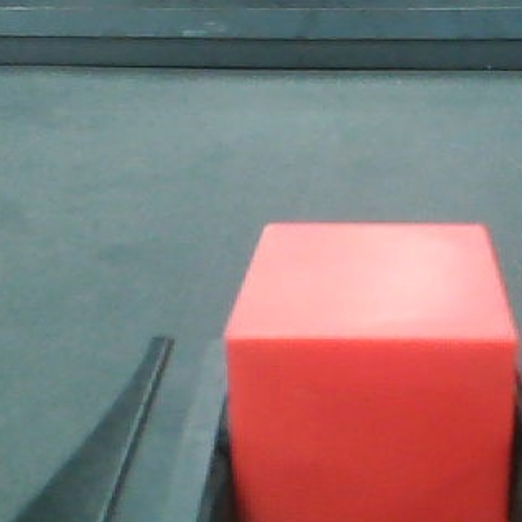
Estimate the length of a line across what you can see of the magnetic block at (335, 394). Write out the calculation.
Actual size ≈ 3.3 cm
Edges: (228, 392), (518, 398)
Size in the image = √((518 - 228)² + (398 - 392)²) = 290 px
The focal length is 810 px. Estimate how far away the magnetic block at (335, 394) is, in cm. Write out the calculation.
Depth = focal length · actual size / size in the image = 810 · 3.3 / 290 = 9.2 cm
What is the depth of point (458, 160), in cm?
76.4
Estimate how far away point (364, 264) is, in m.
0.108
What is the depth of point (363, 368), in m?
0.093
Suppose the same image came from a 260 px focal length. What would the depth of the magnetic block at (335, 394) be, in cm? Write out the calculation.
Depth = focal length · actual size / size in the image = 260 · 3.3 / 290 = 3.0 cm
